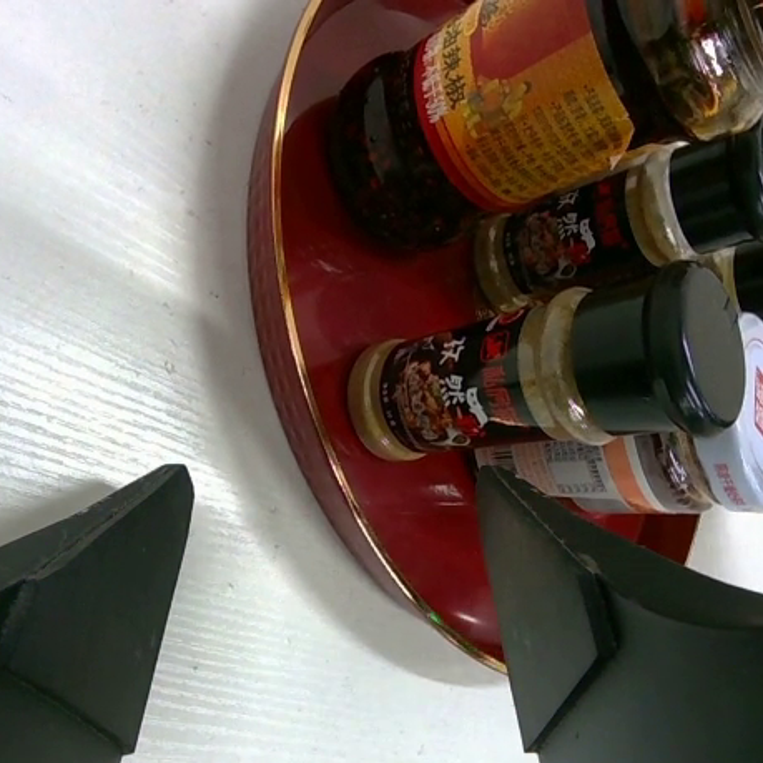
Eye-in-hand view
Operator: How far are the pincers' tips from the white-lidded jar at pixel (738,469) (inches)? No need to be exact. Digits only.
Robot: 5
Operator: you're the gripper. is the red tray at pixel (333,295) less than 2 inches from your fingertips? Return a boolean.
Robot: false
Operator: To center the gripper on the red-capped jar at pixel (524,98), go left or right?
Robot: right
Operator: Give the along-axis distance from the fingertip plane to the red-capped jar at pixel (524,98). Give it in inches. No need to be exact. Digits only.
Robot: 3
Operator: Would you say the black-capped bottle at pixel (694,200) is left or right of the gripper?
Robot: right
